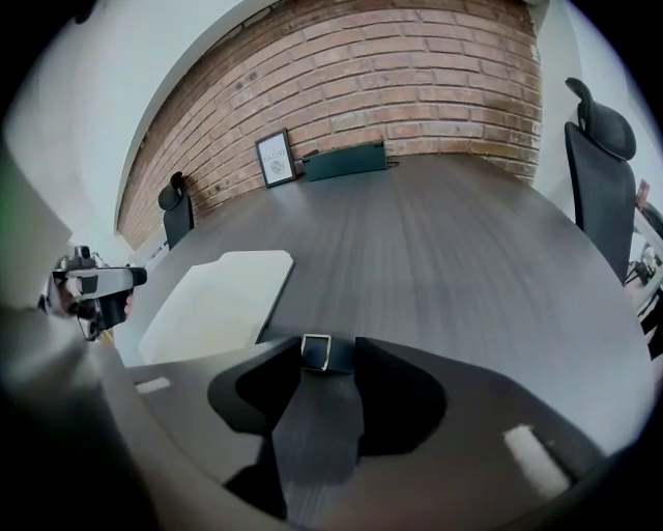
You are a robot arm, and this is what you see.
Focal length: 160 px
| the point at x=435, y=233 distance from lens | 16.5cm |
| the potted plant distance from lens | Not in this picture |
| distance camera to the point at x=320, y=383 | 9.4cm |
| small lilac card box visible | No |
| range to the metal buckle | 9.9cm |
| pixel of the green box | x=345, y=160 |
